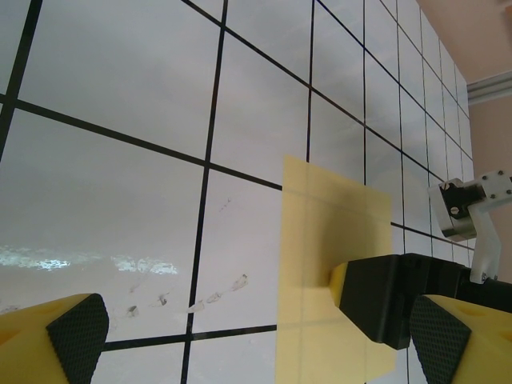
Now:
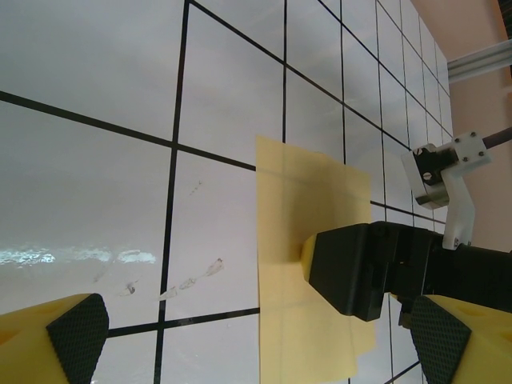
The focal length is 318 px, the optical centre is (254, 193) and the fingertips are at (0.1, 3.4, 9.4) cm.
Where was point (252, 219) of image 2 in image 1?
[276, 237]
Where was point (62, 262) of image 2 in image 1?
[102, 271]
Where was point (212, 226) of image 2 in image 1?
[239, 242]
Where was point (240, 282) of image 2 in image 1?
[261, 299]
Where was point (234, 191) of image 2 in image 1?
[260, 209]
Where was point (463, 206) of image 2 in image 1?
[490, 241]
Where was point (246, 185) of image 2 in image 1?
[273, 204]
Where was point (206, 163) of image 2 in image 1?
[235, 182]
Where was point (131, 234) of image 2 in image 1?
[165, 248]
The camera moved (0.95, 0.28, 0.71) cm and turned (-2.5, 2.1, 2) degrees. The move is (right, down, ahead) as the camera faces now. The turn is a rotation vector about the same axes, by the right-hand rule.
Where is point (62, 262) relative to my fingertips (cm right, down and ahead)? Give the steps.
Same point in image 1: (102, 271)
Lens distortion: small
Corrected for the turn = (102, 271) rotated by (2.5, -2.1, -2) degrees = (92, 263)
Shift in x = 92 − 62 = 30 px
Pixels from centre = 92 − 254 = -162 px
Depth = (focal length × move right − pixels from centre × move ahead) / shift = (318 × 0.95 − (-162) × 0.71) / 30 = (302.1 − (-115.02)) / 30 = 417.12 / 30 = 13.9 cm
Right of the camera = (x − centre x) × depth / focal length = (62 − 254) × 13.9 / 318 = -8.4 cm
Down from the camera = (y − centre y) × depth / focal length = (262 − 193) × 13.9 / 318 = 3.0 cm
From the fingertips = (right, down, depth) − fingertips = (-8.4, 3.0, 13.9) − (0.1, 3.4, 9.4) = (-8.5, -0.4, 4.5) cm
Would closing now pinch that exact spot? no
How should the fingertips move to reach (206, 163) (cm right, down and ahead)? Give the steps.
Same point in image 1: (235, 182)
Lens distortion: small
Corrected for the turn = (235, 182) rotated by (2.5, -2.1, -2) degrees = (223, 169)
Shift in x = 223 − 206 = 17 px
Pixels from centre = 223 − 254 = -31 px
Depth = (focal length × move right − pixels from centre × move ahead) / shift = (318 × 0.95 − (-31) × 0.71) / 17 = (302.1 − (-22.01)) / 17 = 324.11 / 17 = 19.1 cm
Right of the camera = (x − centre x) × depth / focal length = (206 − 254) × 19.1 / 318 = -2.9 cm
Down from the camera = (y − centre y) × depth / focal length = (163 − 193) × 19.1 / 318 = -1.8 cm
From the fingertips = (right, down, depth) − fingertips = (-2.9, -1.8, 19.1) − (0.1, 3.4, 9.4) = (-3.0, -5.2, 9.7) cm
Would closing now pinch that exact spot? no
